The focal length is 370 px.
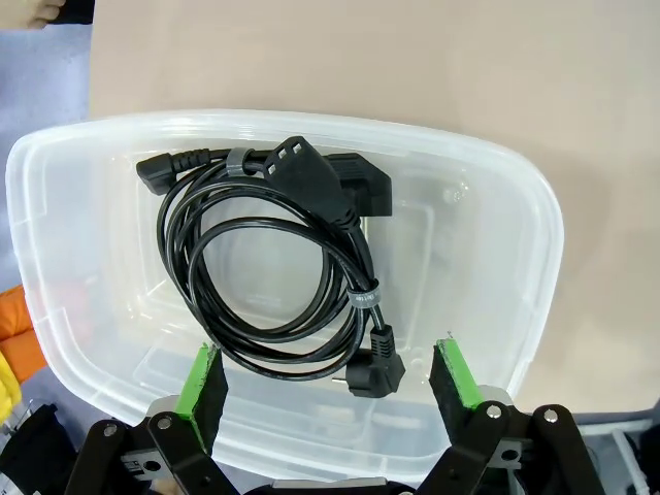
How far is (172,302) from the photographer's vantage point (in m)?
0.32

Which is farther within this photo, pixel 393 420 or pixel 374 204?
pixel 393 420

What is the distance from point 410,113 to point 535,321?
15.6 cm

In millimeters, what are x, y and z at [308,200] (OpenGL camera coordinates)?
(-10, 25, -173)

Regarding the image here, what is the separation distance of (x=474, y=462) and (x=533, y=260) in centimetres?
9.4

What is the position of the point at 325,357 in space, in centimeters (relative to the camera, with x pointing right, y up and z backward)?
(-0.3, -7.3, -25.6)

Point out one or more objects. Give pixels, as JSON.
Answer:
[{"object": "bin", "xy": [516, 206]}, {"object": "cable", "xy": [315, 186]}]

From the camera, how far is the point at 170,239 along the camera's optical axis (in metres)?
0.26

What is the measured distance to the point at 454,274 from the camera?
0.26m

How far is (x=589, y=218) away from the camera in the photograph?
0.23 meters

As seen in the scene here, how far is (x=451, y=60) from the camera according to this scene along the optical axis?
215 millimetres

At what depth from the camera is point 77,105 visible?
1245mm

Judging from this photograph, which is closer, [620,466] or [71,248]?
[71,248]

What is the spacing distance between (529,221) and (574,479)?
0.10m

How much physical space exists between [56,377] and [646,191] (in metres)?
2.81

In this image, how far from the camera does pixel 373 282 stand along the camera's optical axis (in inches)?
8.68

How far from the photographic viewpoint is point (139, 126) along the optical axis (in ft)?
0.52

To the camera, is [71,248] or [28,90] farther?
[28,90]
